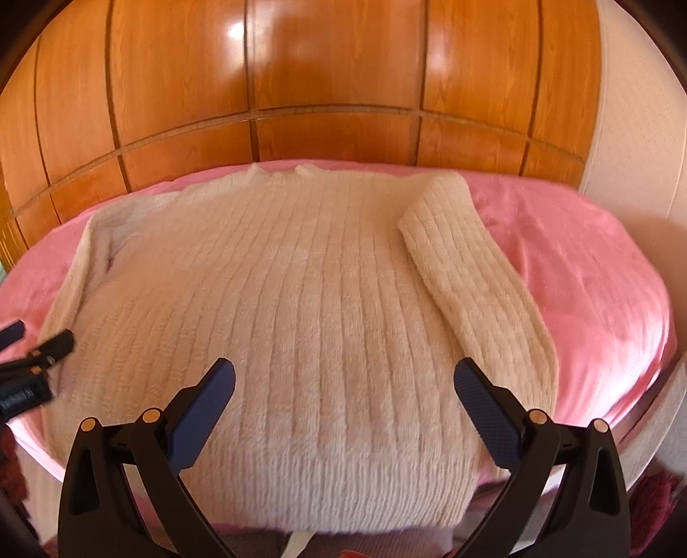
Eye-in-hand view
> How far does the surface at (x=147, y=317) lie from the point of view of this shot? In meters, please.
0.206 m
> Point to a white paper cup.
Not in view
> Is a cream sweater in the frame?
Yes
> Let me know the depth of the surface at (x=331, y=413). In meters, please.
0.164 m
